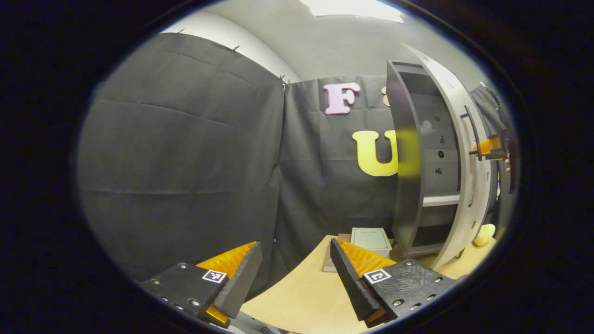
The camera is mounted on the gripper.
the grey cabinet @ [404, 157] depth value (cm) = 52.5
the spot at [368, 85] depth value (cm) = 91.9
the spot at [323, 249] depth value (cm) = 69.7
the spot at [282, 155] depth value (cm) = 105.7
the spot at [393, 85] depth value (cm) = 47.8
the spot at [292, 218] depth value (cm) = 99.6
